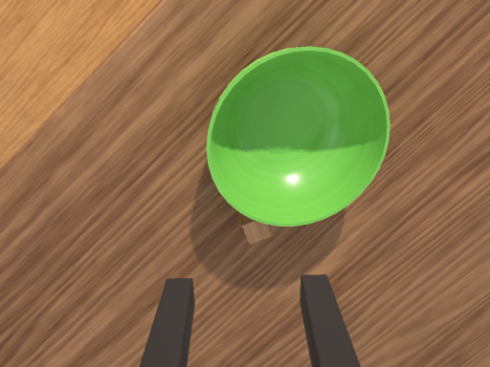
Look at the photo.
Q1. need to line the fingers up with the block at 254,229, which way, left or right?
A1. right

Q2. need to line the fingers up with the bowl at 298,136, which way, left or right?
A2. right

Q3. need to line the fingers up with point 42,245, which way, left or right?
A3. left

Q4. need to line the fingers up with point 399,44, which way, left or right?
A4. right

Q5. need to line the fingers up with point 213,77, which way, left or right?
A5. left

